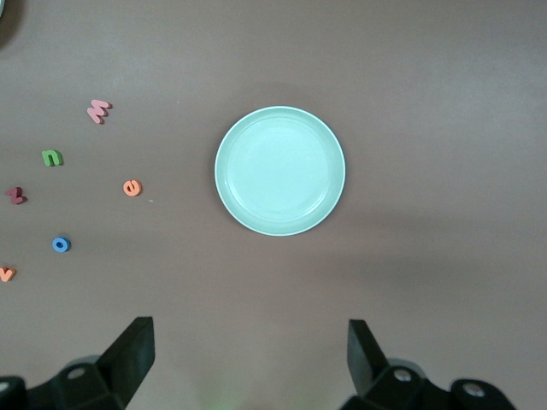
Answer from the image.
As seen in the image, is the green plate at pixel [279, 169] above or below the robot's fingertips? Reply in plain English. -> The green plate at pixel [279, 169] appears above the robot's fingertips in the image.
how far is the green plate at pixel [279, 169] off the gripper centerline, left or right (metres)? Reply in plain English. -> The off-center distance of the green plate at pixel [279, 169] from the gripper centerline is 0.021 metres right.
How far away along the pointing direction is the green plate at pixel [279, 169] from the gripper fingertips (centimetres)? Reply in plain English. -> Looking down the gripper's axis, the fingertips are behind the green plate at pixel [279, 169] by 36.9 centimetres.
